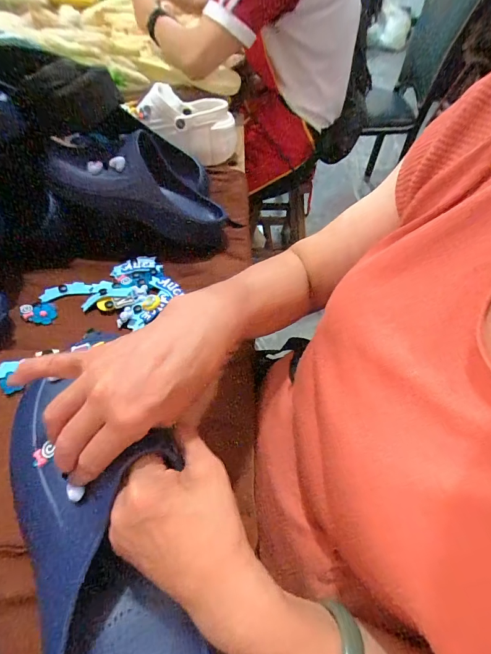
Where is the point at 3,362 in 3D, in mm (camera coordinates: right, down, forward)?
(-265, 39, 391)

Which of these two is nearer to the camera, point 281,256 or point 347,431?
point 347,431

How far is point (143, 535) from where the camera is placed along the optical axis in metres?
0.204

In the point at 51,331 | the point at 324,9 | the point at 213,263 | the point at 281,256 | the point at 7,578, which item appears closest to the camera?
the point at 7,578

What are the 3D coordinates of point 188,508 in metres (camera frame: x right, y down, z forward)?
(-0.034, 0.107, 0.209)

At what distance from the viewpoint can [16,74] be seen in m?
0.497

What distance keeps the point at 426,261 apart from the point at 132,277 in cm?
36.1

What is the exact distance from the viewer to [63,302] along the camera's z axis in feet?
1.466

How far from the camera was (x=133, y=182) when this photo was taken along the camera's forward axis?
455 mm

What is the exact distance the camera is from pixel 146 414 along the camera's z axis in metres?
0.207

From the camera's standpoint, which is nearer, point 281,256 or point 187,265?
point 281,256

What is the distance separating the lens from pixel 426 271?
0.772 ft

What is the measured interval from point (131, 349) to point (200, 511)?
4.16 inches

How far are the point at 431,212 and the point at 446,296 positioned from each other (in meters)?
0.067

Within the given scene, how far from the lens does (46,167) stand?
1.423 ft

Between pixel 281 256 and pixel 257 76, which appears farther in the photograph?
pixel 257 76

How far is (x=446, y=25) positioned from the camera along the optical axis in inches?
53.40

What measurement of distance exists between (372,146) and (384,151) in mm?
200

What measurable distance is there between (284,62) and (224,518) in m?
0.864

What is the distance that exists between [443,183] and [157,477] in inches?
10.58

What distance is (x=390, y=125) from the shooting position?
1.586 m

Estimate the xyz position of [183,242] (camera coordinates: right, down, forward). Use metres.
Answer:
(-0.085, -0.118, 0.495)

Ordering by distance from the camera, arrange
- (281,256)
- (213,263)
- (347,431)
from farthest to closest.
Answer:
(213,263)
(281,256)
(347,431)
